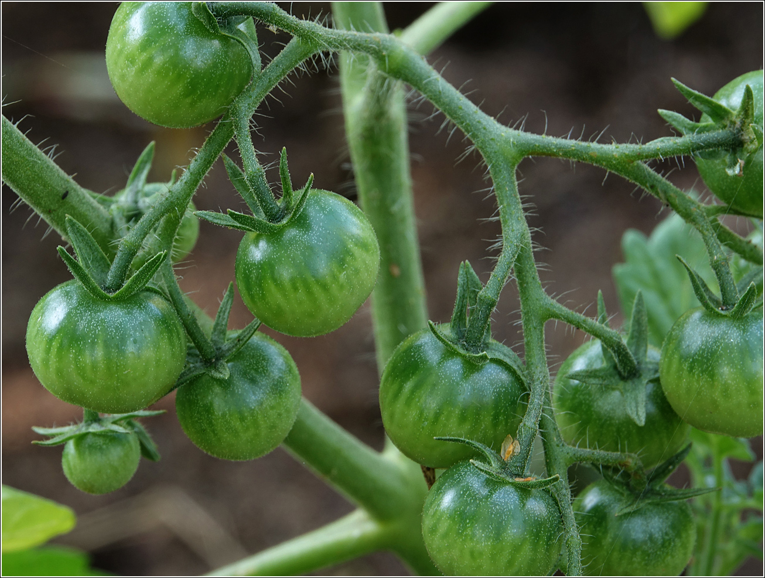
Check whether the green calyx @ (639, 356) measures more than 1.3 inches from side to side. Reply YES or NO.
NO
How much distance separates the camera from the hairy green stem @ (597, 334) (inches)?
~7.7 inches
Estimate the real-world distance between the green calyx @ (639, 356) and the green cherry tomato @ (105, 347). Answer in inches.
~3.6 inches
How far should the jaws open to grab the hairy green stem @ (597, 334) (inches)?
~0.1 inches
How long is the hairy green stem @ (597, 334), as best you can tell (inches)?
~0.7 inches
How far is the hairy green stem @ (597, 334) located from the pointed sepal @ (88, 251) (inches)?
~3.2 inches
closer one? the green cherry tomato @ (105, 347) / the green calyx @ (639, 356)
The green cherry tomato
